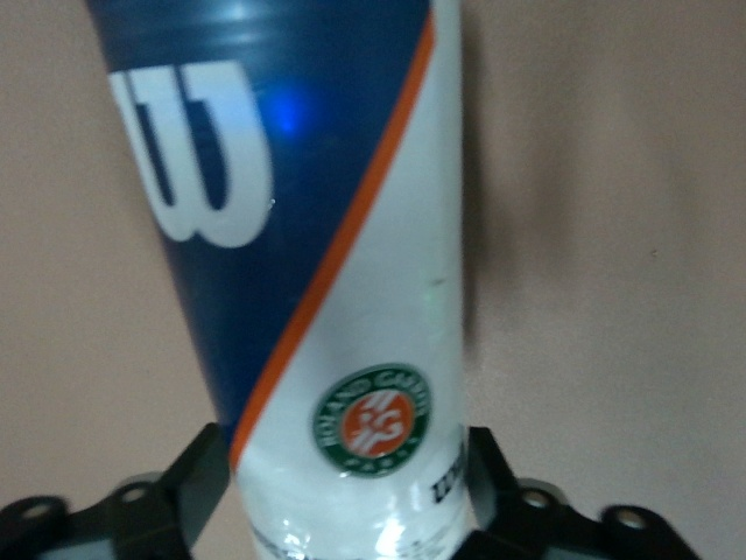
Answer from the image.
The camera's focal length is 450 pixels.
fingertips to the can at [294, 125] = 12.8 cm.
